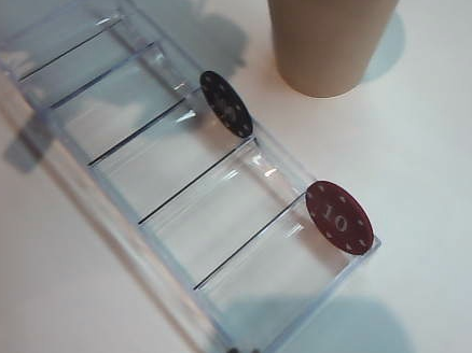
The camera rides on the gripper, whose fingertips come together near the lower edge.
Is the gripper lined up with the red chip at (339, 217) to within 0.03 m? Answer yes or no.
no
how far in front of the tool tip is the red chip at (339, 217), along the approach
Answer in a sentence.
Looking down the gripper's axis, the fingertips are behind the red chip at (339, 217) by 0.108 m.
